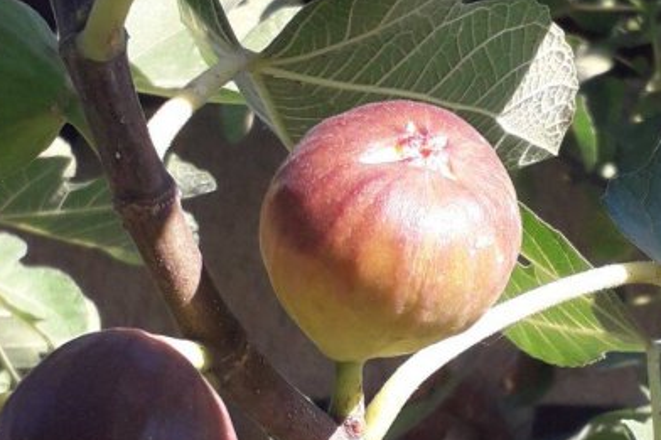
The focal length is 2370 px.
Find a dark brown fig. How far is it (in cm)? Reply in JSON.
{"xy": [390, 230], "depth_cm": 38.6}
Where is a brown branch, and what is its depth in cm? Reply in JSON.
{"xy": [108, 85], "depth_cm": 36.9}
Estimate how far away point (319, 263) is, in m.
0.391
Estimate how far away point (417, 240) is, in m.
0.387
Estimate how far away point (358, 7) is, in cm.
44.6
